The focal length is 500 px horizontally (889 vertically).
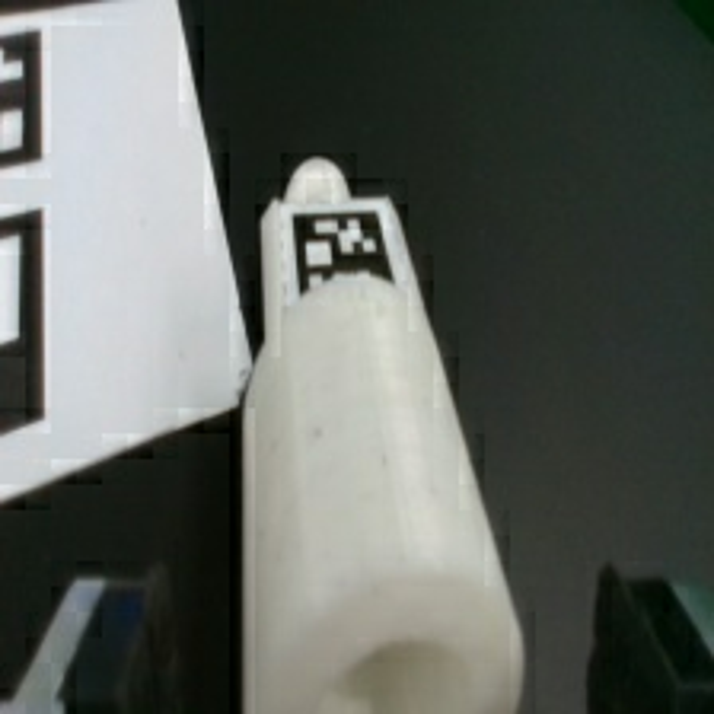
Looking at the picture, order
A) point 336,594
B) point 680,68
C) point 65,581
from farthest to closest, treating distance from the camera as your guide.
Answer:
point 680,68 → point 65,581 → point 336,594

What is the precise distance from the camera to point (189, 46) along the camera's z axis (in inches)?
7.71

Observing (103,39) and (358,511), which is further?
(103,39)

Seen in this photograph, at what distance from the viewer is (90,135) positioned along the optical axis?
167 mm

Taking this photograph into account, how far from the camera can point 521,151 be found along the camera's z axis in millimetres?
192

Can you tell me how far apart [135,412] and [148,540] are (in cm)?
2.2

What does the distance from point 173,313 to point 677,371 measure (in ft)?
0.485

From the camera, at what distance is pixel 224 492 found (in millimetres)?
119

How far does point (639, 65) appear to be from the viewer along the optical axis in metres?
0.229

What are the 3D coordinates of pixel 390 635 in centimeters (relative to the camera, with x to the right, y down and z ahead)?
(0.4, 2.1, 6.5)

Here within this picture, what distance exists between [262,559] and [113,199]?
11.3 centimetres

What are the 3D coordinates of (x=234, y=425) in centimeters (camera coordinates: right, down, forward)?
(-3.2, 1.1, 12.7)

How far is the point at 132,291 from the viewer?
0.141 metres

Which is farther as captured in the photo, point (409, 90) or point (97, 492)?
point (409, 90)

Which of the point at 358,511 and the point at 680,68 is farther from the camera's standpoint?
the point at 680,68

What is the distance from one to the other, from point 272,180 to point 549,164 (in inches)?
4.06

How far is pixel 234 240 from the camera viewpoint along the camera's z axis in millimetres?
155

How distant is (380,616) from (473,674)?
0.056 ft

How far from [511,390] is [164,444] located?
9.2 cm

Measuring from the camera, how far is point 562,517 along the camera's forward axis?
0.414 ft

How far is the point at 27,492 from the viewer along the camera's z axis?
114 millimetres

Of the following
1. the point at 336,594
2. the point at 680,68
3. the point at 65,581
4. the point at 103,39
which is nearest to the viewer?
the point at 336,594

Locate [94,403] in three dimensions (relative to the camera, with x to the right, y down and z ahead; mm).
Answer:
(-66, 7, 125)
